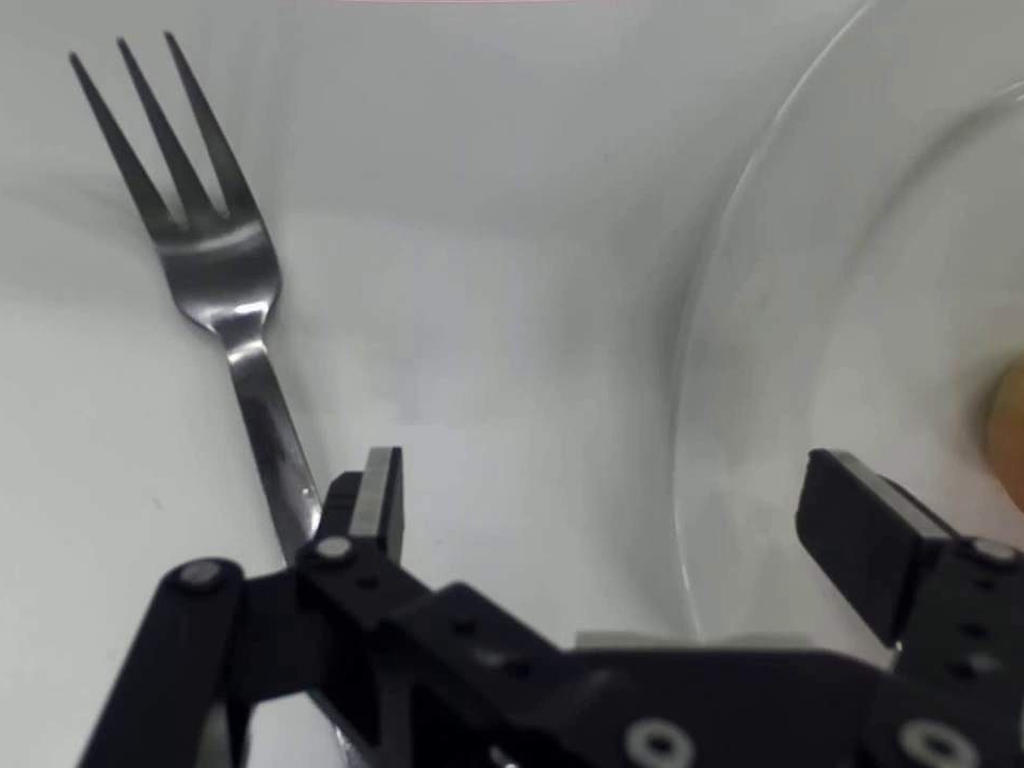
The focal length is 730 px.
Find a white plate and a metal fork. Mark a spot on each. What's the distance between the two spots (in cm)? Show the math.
White plate: pixel (741, 332), depth ≈ 18.2 cm
Metal fork: pixel (220, 267), depth ≈ 16.8 cm
Difference in the image plane ≈ 12.6 cm
Depth difference = 18.2 − 16.8 = 1.4 cm
Distance = √(difference in the image plane² + depth difference²) = √(12.6² + 1.4²) = 12.7 cm
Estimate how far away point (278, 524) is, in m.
0.176
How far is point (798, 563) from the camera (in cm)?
19.6
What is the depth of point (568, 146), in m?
0.177
